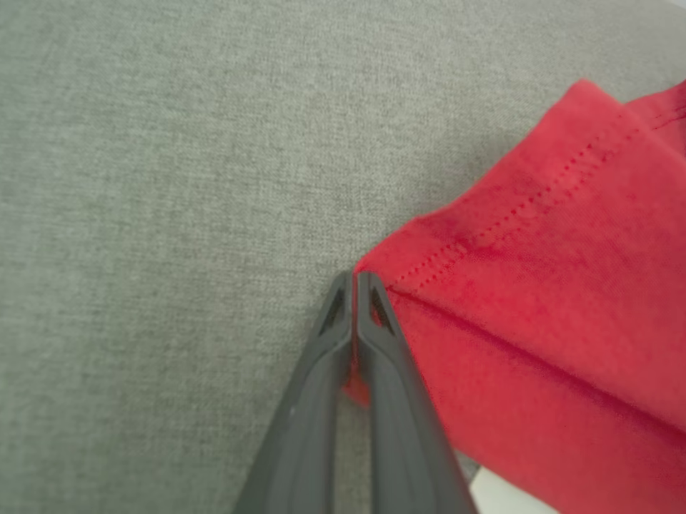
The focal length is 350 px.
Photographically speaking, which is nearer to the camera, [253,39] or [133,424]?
[133,424]

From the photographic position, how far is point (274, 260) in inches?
3.63

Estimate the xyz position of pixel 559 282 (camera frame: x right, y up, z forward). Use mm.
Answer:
(62, -7, 98)

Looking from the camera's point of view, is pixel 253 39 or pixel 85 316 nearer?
pixel 85 316

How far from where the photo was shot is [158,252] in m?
0.09

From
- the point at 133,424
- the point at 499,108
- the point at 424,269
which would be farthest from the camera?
the point at 499,108

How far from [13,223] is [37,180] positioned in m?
0.01

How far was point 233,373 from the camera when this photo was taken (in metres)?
0.08

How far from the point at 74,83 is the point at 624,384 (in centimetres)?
18.1

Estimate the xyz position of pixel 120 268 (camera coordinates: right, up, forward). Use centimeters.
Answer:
(-5.5, -0.3, 8.6)

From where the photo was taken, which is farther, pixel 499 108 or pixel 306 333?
pixel 499 108

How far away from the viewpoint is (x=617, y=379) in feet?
0.31

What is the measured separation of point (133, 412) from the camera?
7.9 cm

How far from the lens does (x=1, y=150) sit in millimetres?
89

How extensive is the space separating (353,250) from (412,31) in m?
0.10

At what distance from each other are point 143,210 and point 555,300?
11.7cm

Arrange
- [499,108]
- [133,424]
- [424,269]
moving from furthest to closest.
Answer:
[499,108] → [424,269] → [133,424]

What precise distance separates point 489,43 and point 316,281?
0.405 feet

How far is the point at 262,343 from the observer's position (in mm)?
87

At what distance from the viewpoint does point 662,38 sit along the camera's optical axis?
172 millimetres

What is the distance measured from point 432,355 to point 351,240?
3.8cm

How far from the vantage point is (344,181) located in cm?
10.2

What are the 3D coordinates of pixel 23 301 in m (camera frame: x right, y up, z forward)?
(-0.076, -0.011, 0.081)
